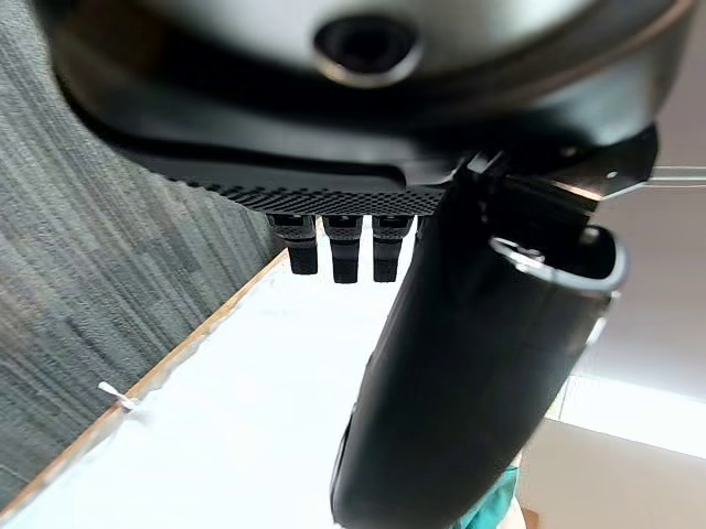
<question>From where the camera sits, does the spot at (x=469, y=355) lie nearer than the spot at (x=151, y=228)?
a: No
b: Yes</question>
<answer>b</answer>
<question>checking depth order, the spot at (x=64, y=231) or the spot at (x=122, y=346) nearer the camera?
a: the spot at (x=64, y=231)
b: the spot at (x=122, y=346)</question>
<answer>a</answer>
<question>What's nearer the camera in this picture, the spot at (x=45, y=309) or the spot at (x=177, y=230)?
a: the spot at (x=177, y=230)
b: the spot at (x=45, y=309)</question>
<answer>b</answer>
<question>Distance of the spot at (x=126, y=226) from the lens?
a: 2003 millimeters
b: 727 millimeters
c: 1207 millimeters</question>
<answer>b</answer>
